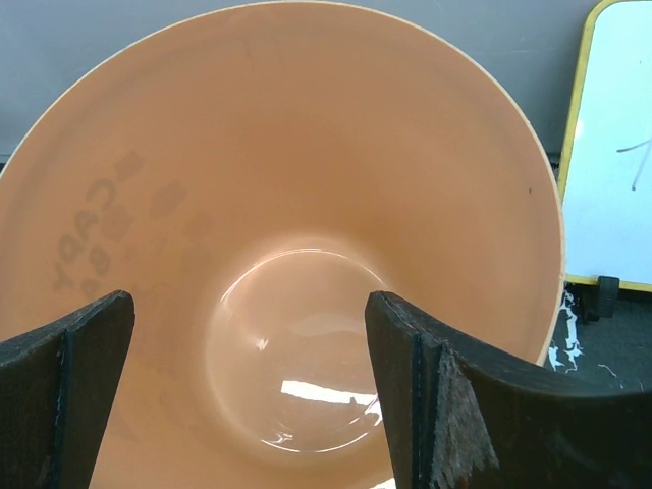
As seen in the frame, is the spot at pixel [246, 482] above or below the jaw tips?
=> below
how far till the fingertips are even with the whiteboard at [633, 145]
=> 0.177m
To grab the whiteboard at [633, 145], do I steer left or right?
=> right
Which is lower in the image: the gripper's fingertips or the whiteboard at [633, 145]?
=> the gripper's fingertips
